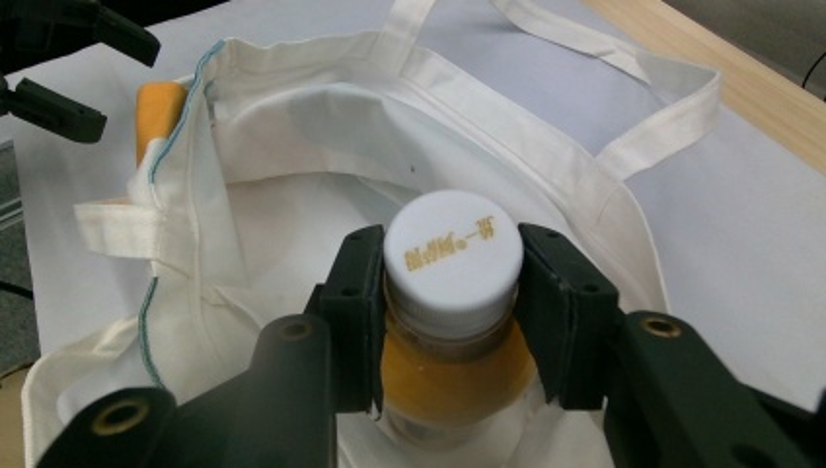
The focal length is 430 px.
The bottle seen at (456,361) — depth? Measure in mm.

The depth is 102mm.

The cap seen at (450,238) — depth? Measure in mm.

The depth is 94mm.

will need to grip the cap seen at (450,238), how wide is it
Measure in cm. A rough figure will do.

I'd say 3cm.

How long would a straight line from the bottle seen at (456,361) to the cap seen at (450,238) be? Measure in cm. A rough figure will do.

3cm

